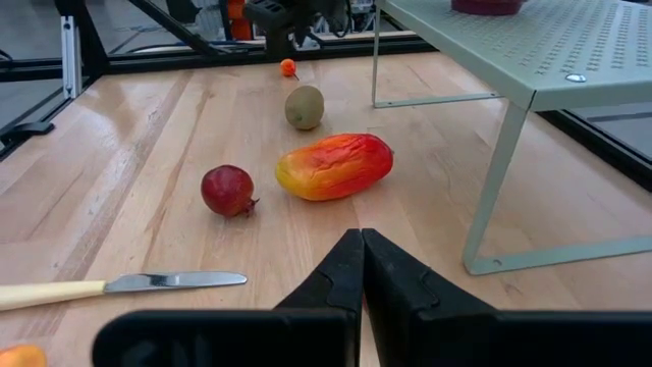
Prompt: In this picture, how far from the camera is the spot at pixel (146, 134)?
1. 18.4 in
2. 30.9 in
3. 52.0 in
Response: 1

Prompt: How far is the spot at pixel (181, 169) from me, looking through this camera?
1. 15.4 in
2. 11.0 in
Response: 1

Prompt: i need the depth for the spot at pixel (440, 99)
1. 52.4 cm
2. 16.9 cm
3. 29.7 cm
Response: 1

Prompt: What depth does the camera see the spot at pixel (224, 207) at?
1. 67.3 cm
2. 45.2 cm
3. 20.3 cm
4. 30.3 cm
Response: 4

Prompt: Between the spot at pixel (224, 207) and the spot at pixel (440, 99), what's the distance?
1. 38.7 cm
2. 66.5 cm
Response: 1

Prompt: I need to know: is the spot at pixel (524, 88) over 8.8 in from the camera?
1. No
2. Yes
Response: 1

